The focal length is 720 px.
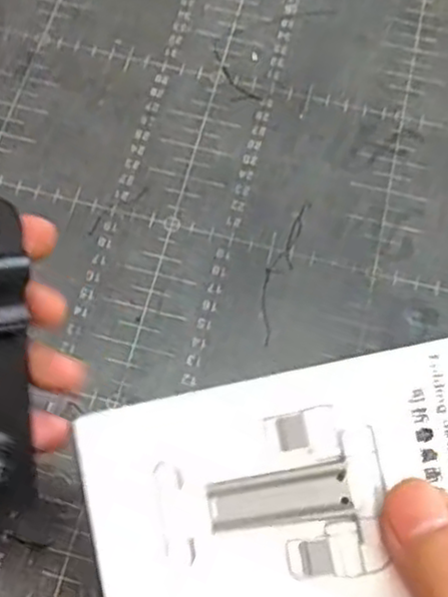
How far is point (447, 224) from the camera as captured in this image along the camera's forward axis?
1.275 ft

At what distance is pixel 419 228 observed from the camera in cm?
38.5

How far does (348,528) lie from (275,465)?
0.026m

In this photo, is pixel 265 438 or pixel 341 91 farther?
pixel 341 91

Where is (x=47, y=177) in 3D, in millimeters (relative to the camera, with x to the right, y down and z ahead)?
(-90, -60, 371)

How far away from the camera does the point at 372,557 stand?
0.194 meters

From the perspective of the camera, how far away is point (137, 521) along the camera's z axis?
211mm

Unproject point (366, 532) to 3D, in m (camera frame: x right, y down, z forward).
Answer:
(0.038, 0.064, 0.196)

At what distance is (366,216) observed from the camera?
38.6 cm

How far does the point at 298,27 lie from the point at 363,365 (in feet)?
0.961

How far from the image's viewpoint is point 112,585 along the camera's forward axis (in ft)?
0.686

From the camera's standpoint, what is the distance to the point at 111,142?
0.387 metres

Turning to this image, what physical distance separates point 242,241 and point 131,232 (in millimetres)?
54

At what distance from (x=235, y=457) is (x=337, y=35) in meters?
0.310

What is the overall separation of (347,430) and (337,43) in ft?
0.981

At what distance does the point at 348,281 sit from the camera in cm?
36.5

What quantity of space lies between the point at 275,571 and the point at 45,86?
11.77 inches

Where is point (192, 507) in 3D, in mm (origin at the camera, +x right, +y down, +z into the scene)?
(-9, 62, 209)

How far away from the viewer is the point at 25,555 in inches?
10.83
